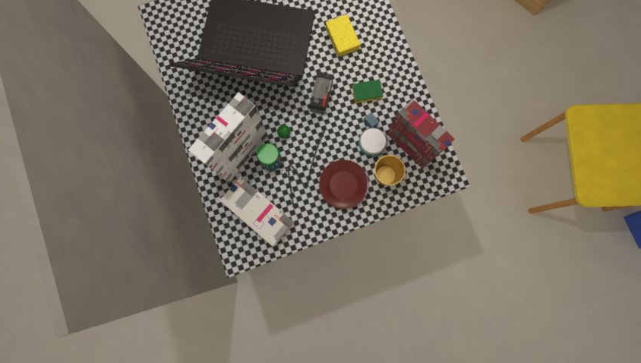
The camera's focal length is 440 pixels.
(1) In this image, is the box at 321,93 over 8 ft away from the camera?
Solution: no
(2) distance camera the jar at 269,157
In feet, please.
Solution: ~4.2 ft
(3) how far behind the block at 371,121, depth-wise, is point 317,317? In feet, please.
Solution: ~2.7 ft
(4) Say the depth of the laptop at 254,42. In feet, please.
Solution: ~4.7 ft
(5) Quick one: depth of point 16,326? In feet, please.
Solution: ~7.1 ft
(6) which of point 575,83 and point 270,226 does the camera see from farther away
Solution: point 575,83
(7) Estimate how far from the lens point 315,108 is. In feet, please.
Solution: ~4.5 ft
